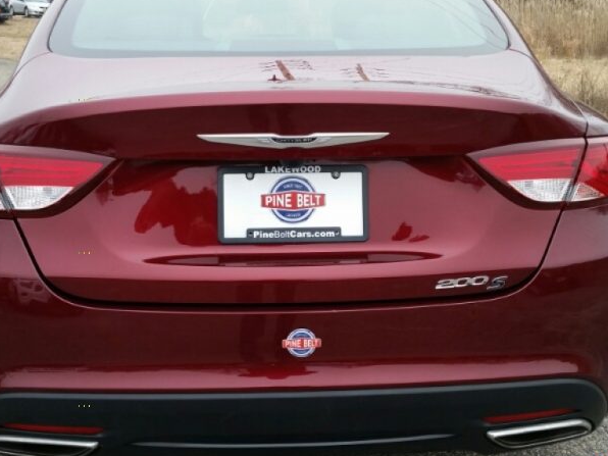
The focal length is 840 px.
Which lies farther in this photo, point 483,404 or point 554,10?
point 554,10

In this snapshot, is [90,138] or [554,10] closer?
[90,138]

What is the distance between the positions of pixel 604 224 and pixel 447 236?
0.41m

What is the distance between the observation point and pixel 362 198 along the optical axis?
1.84m

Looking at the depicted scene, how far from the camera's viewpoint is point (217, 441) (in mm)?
1874

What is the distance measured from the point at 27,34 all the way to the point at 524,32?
82.8ft

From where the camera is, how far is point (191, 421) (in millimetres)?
1837

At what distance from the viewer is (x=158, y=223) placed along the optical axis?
182 centimetres

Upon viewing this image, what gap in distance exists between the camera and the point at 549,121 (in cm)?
192

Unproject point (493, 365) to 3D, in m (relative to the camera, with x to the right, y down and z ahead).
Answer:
(0.42, 0.30, 1.89)

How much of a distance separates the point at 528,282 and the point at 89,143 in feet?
3.32

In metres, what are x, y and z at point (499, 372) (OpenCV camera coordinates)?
(0.43, 0.32, 1.89)

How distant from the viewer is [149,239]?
1.82m

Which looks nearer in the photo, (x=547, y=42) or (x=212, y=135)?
(x=212, y=135)

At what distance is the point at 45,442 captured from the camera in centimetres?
191

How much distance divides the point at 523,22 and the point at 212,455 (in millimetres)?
11954

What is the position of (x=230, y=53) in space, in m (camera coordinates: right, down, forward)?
(-0.19, -0.46, 2.18)

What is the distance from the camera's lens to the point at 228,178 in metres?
1.81

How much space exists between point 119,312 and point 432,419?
28.5 inches

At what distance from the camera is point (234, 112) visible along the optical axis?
1768mm

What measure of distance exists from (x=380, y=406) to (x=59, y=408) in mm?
700
